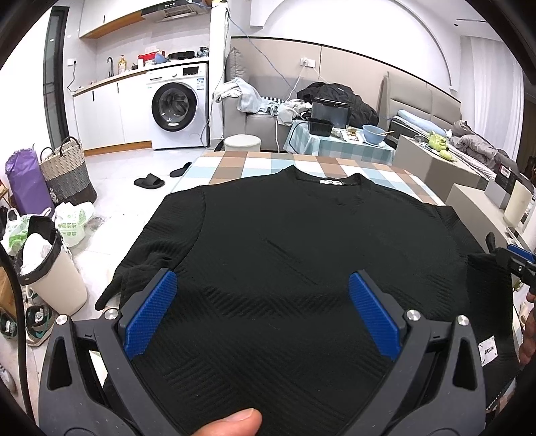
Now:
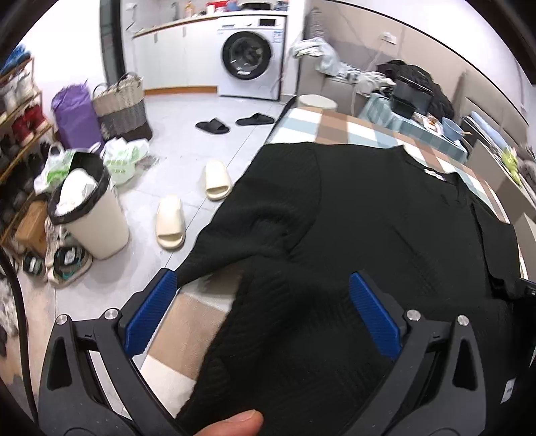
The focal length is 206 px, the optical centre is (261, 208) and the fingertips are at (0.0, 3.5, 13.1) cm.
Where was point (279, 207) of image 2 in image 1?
[167, 240]
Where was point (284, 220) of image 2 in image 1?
[169, 249]
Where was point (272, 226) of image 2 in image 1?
[159, 254]
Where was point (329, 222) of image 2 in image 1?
[210, 244]
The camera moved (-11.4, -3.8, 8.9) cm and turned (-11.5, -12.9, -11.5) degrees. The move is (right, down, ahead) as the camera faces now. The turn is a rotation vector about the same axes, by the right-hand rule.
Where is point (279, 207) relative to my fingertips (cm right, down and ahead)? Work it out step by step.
Same point in image 1: (167, 240)
Lens distortion: too large to triangulate
Depth ≈ 28.6 cm
Right of the camera = (x - centre x) · depth / focal length = (279 - 261) · 28.6 / 206 = 2.5 cm
Down from the camera = (y - centre y) · depth / focal length = (207 - 208) · 28.6 / 206 = -0.1 cm
Offset = (right, down, depth) - fingertips = (2.5, -0.1, 28.6) - (0.0, 3.5, 13.1) = (2.5, -3.6, 15.5) cm
If I closed now, would that point be between the fingertips? no
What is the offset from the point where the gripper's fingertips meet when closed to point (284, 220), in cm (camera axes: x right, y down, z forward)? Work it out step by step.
Same point in image 1: (169, 249)
Lens distortion: too large to triangulate
Depth ≈ 27.2 cm
Right of the camera = (x - centre x) · depth / focal length = (284 - 261) · 27.2 / 206 = 3.0 cm
Down from the camera = (y - centre y) · depth / focal length = (220 - 208) · 27.2 / 206 = 1.6 cm
Offset = (right, down, depth) - fingertips = (3.0, 1.6, 27.2) - (0.0, 3.5, 13.1) = (3.0, -1.9, 14.1) cm
If I closed now, would that point be between the fingertips? no
